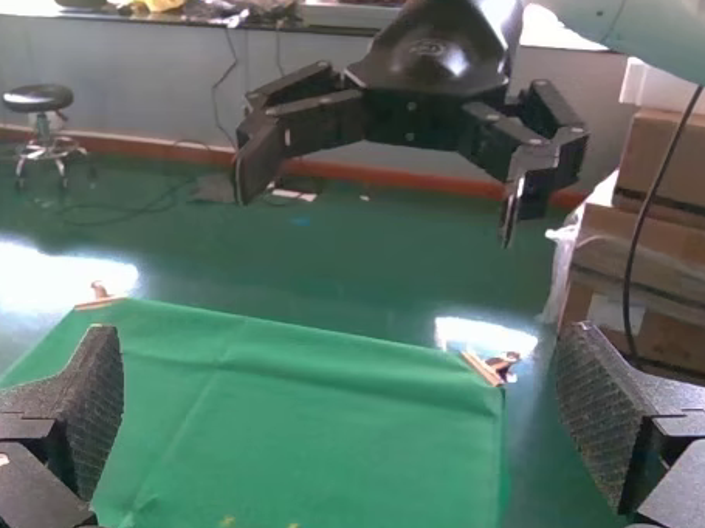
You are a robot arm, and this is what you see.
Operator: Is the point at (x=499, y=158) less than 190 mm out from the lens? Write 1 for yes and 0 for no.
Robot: 0
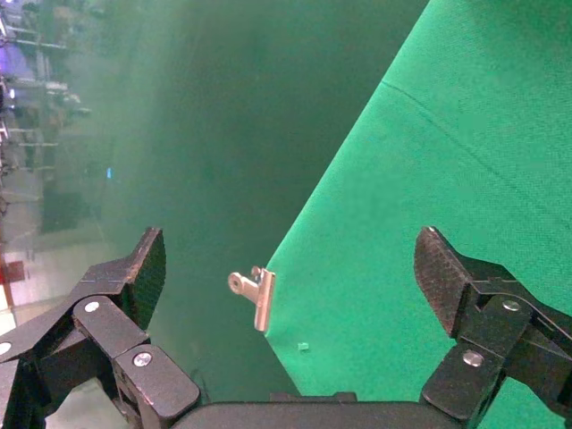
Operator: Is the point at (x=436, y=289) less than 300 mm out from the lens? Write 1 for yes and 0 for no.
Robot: 1
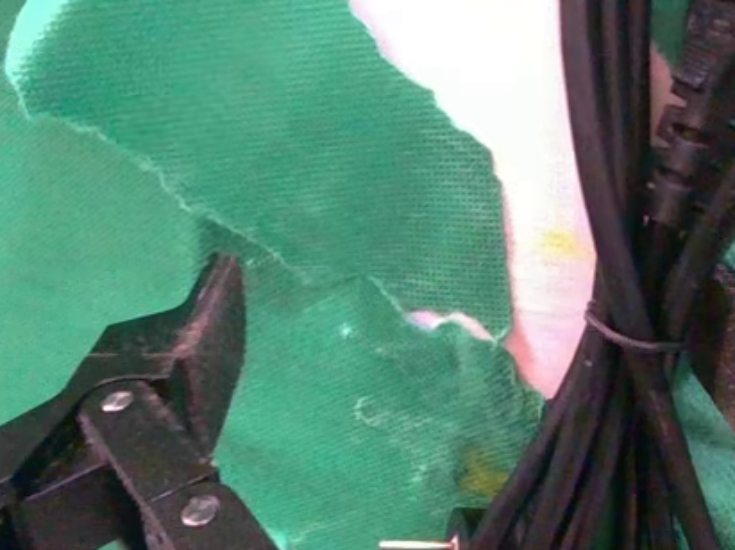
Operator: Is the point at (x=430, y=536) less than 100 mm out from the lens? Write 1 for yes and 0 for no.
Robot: 0
